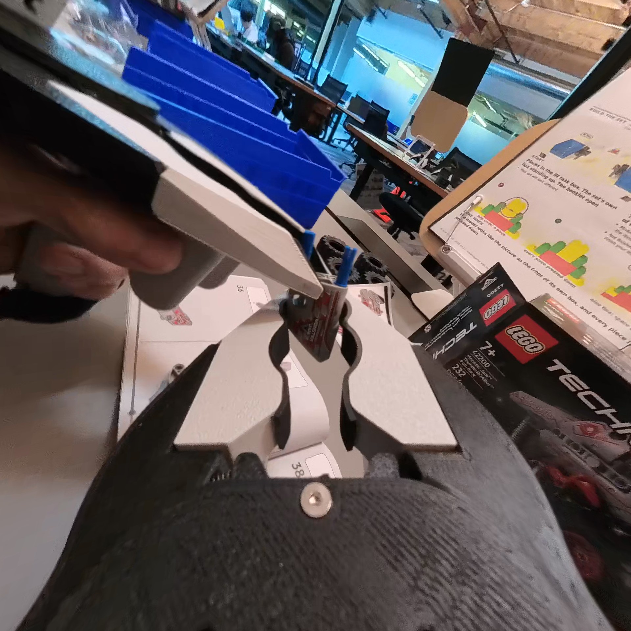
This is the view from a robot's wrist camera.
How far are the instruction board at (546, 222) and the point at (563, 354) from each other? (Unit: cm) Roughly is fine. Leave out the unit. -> 22
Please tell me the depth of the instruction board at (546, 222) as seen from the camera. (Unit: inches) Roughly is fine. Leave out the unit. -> 13
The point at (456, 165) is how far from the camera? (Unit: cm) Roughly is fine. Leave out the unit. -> 201
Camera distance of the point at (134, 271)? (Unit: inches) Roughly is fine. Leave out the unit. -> 4
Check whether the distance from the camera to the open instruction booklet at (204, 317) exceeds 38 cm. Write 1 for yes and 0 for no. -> 0
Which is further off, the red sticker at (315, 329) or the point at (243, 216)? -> red sticker at (315, 329)
